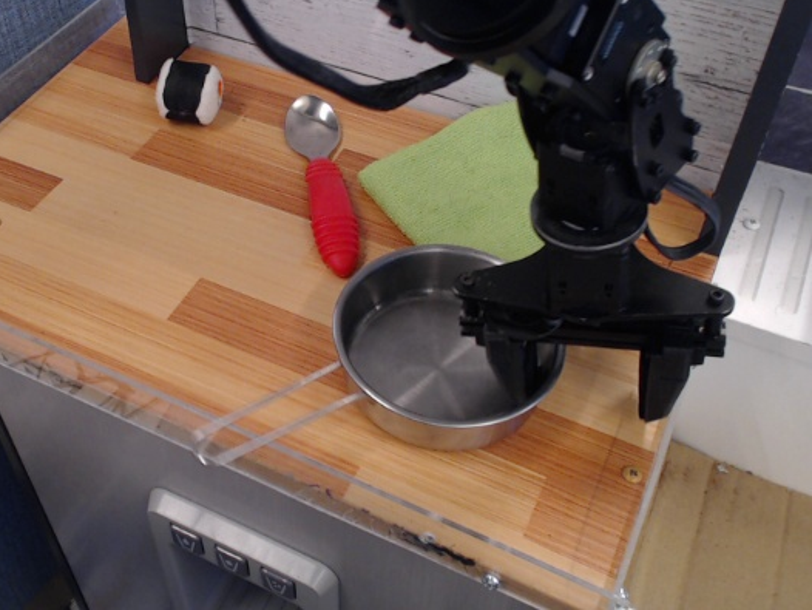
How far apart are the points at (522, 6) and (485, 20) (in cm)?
0.9
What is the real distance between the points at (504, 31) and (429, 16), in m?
0.019
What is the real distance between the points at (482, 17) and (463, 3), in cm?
0.6
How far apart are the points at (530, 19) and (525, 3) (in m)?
0.005
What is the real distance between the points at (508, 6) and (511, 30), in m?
0.006
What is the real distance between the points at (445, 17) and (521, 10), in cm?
1.9
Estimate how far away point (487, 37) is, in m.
0.221
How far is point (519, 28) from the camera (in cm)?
21.8
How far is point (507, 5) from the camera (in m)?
0.215
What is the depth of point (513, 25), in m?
0.216
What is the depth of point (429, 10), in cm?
22.6
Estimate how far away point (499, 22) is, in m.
0.216
